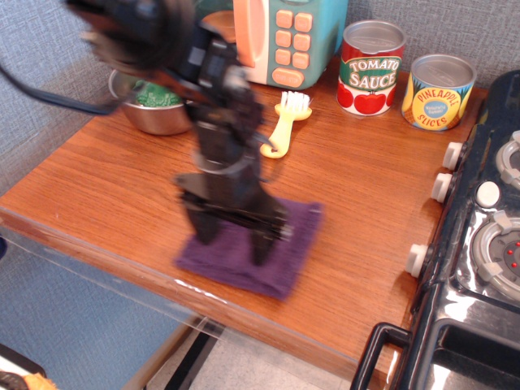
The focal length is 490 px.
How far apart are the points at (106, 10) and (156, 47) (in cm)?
3.2
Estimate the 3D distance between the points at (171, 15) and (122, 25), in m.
0.03
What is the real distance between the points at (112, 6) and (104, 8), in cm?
0.4
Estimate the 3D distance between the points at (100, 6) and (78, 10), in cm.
1.3
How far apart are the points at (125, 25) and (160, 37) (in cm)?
2.2
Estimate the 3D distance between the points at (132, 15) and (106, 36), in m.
0.03
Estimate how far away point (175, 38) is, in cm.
22.9
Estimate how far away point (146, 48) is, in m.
0.23
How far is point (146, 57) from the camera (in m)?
0.23
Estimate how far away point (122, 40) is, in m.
0.23
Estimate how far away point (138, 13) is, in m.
0.21
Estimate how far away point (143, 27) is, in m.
0.21
